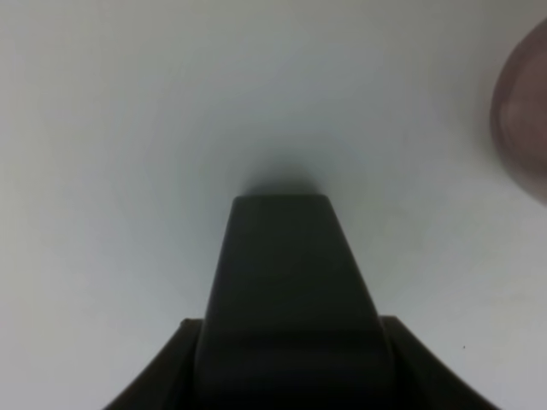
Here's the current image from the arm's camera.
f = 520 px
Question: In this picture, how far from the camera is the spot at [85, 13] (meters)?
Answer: 0.146

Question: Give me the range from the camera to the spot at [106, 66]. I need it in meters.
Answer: 0.150

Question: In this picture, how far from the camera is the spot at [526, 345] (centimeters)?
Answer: 18.1

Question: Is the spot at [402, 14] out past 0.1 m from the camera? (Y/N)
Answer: Y

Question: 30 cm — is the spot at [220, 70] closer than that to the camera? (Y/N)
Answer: Y

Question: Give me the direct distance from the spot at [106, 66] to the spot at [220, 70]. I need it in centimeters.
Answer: 3.3

